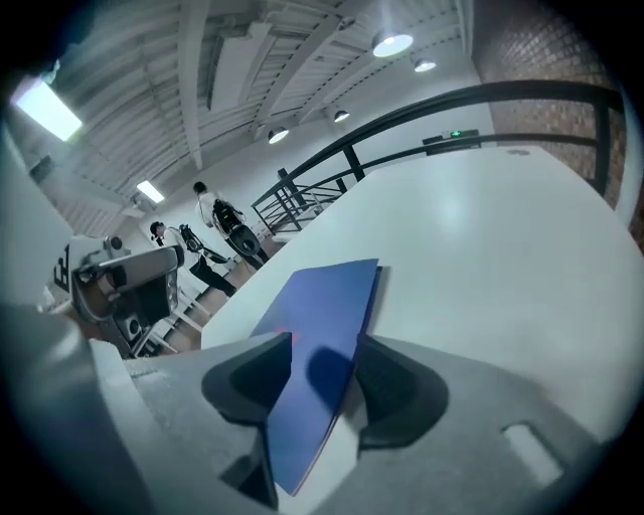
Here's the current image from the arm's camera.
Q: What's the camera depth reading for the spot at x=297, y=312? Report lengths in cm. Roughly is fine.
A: 17 cm.
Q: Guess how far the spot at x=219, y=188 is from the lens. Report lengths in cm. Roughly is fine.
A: 348 cm.
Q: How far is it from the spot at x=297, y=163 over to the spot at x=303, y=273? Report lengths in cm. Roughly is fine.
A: 563 cm.
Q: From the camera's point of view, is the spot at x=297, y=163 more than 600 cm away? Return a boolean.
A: False
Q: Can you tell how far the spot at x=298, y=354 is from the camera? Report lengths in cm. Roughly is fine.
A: 13 cm.
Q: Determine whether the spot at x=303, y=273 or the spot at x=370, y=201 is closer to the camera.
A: The spot at x=303, y=273.
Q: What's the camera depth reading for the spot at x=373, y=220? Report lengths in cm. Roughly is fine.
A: 25 cm.
